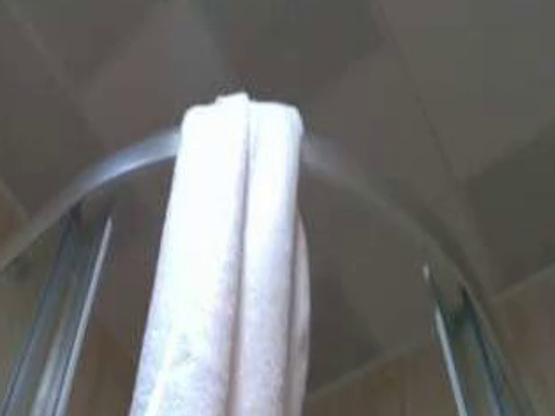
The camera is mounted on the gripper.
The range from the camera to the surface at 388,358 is 155.6 cm.
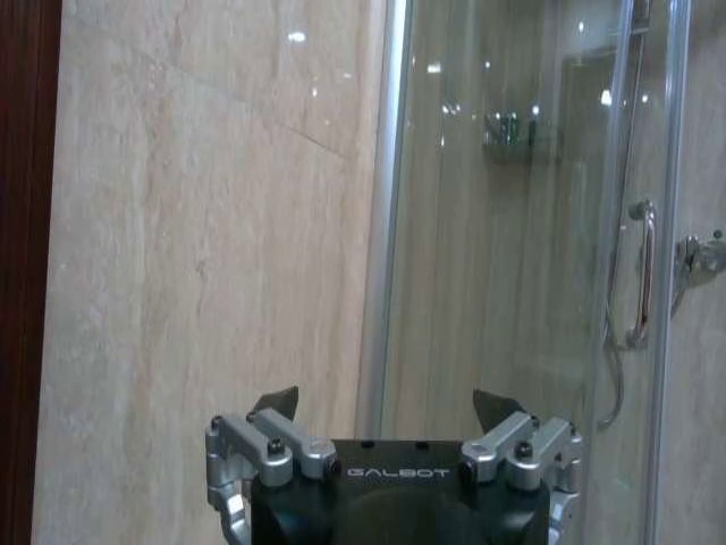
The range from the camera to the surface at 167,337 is 40.1 cm.
